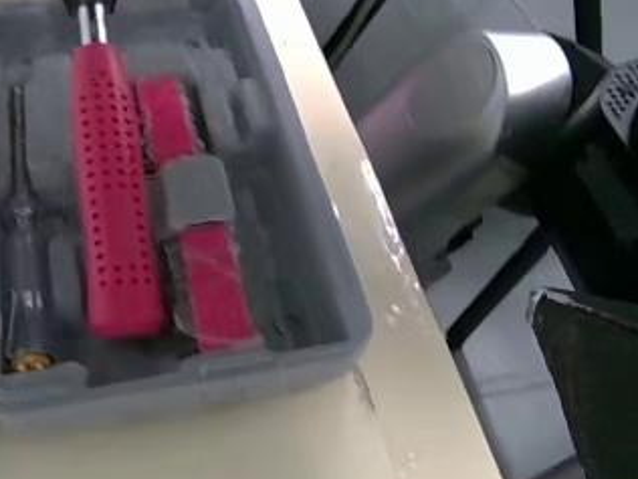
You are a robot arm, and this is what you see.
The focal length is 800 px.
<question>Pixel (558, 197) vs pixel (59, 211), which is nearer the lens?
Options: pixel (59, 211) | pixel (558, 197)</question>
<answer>pixel (59, 211)</answer>
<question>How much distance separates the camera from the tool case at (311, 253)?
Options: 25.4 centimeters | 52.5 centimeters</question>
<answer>25.4 centimeters</answer>
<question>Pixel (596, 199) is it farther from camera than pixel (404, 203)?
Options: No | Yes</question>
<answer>No</answer>
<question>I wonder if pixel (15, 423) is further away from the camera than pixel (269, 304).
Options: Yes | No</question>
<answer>No</answer>
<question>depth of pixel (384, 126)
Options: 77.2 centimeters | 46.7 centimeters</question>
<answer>46.7 centimeters</answer>
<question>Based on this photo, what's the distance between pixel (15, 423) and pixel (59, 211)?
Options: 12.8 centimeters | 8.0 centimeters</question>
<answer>8.0 centimeters</answer>
